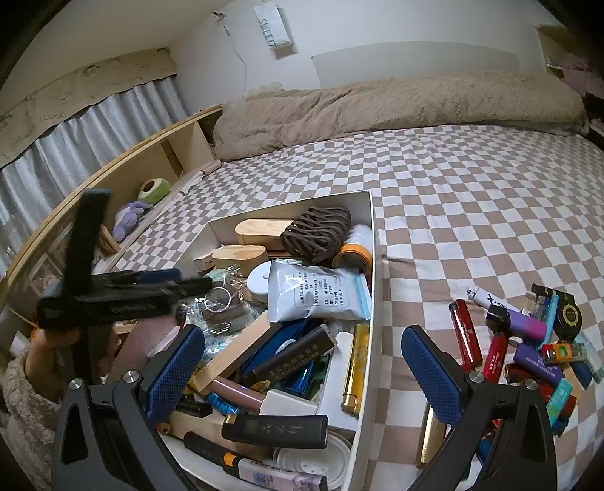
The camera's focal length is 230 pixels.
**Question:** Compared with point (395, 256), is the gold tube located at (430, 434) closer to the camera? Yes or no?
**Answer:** yes

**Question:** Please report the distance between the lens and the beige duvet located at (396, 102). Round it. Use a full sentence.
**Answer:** The beige duvet located at (396, 102) sits 28 in from the camera.

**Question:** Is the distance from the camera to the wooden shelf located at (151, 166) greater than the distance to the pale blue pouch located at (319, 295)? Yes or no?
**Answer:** yes

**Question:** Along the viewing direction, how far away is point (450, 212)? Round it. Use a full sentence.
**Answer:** Measured from the camera, point (450, 212) is 14 in away.

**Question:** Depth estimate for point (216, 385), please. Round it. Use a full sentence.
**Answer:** Point (216, 385) is at a depth of 6 in.

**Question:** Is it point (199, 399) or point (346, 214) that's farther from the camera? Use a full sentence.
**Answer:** Of point (199, 399) and point (346, 214), the one farther from the camera is point (346, 214).

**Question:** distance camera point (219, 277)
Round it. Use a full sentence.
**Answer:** The distance between the lens and point (219, 277) is 11 in.

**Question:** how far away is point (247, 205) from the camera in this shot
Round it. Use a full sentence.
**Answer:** Point (247, 205) has a depth from the camera of 25 in.

